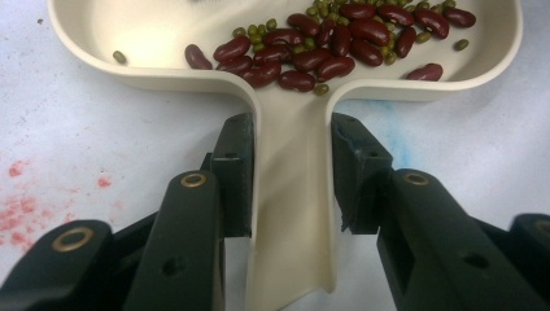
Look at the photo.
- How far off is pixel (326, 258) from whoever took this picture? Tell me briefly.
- Roughly 9.3 cm.
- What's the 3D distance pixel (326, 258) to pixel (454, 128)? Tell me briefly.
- About 7.8 cm apart.
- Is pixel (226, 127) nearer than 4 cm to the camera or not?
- no
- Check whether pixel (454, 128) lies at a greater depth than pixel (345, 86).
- yes
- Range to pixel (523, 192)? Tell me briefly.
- Around 11.5 cm.
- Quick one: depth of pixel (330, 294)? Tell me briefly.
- Depth: 9.8 cm.
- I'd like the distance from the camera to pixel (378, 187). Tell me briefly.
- Approximately 6.9 cm.
